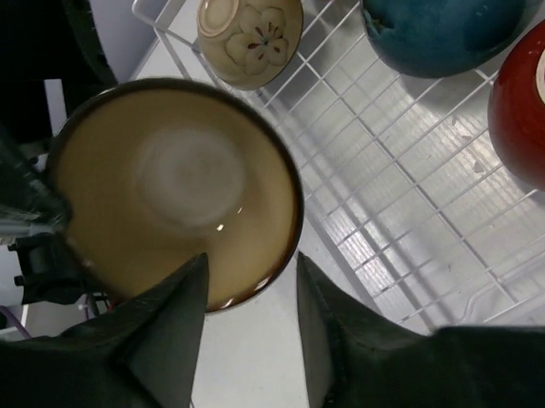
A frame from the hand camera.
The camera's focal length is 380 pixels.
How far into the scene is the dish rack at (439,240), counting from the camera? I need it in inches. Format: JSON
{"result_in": 12.3}
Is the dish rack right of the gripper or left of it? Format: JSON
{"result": "right"}
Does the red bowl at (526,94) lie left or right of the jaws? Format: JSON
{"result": "right"}
